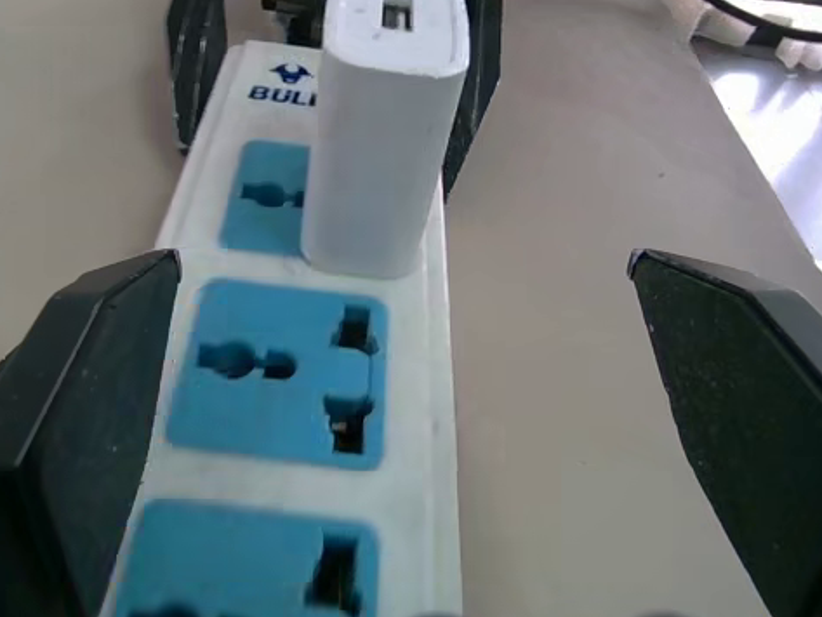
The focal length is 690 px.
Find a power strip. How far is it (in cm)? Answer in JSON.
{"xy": [298, 499], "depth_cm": 10.2}
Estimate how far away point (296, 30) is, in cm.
23.8
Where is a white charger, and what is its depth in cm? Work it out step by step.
Pixel: (395, 63)
Edges: (318, 111), (451, 125)
Apparent size = √((451 − 318)² + (125 − 111)²) = 134 px
Real size ≈ 2.2 cm
Distance = focal length × real size / apparent size = 690 × 2.2 / 134 = 11.3 cm
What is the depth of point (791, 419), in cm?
6.7
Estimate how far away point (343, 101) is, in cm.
11.0
